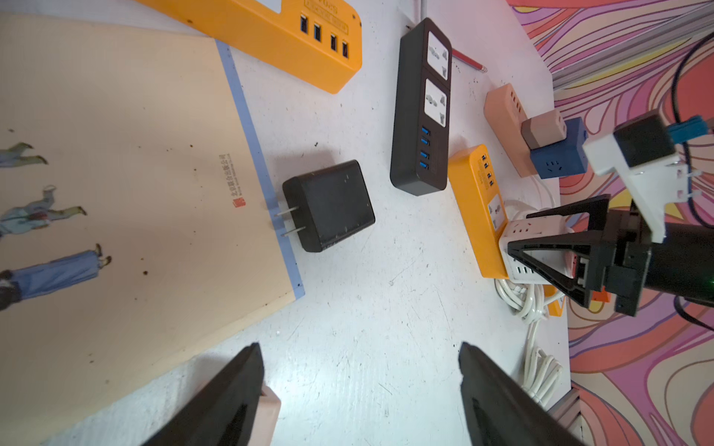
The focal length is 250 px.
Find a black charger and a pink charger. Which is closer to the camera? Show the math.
Black charger: at (328, 205), depth ≈ 16.4 cm
Pink charger: at (270, 409), depth ≈ 13.2 cm
Compare the depths: 13.2 < 16.4
Closer to the camera: pink charger
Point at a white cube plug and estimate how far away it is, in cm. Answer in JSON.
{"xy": [528, 231], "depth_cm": 28.0}
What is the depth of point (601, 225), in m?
0.267
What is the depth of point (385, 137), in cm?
23.9
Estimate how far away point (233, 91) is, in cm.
15.5
